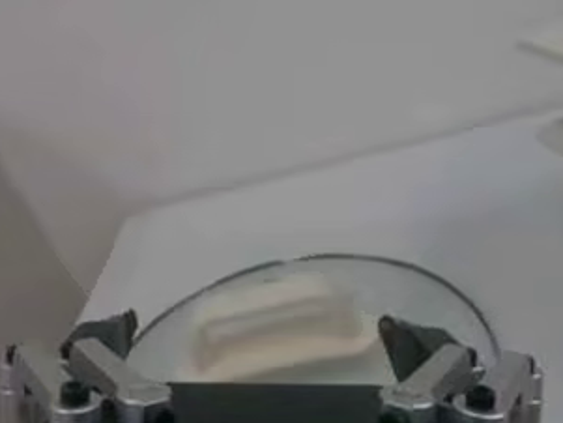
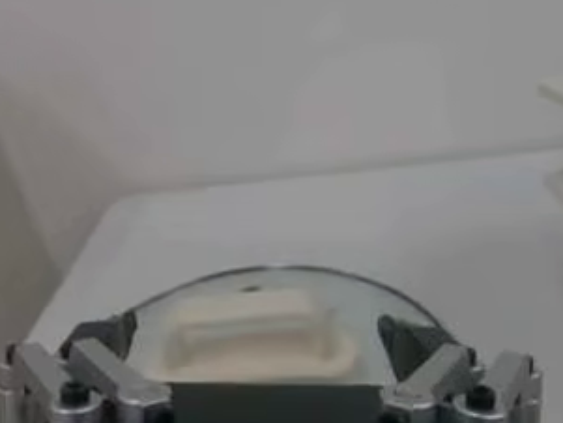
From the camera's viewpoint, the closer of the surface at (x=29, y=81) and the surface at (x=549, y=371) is the surface at (x=549, y=371).
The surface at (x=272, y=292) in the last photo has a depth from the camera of 0.399 m.
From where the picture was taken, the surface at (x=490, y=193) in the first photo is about 0.578 m away.
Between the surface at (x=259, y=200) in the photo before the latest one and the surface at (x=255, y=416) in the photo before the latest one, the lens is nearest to the surface at (x=255, y=416) in the photo before the latest one.
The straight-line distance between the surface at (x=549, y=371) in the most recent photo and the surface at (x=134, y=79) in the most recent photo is 0.510 m.
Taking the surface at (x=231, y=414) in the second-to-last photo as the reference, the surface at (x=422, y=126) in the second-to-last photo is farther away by 0.558 m.
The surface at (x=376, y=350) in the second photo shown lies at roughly 0.443 m from the camera.
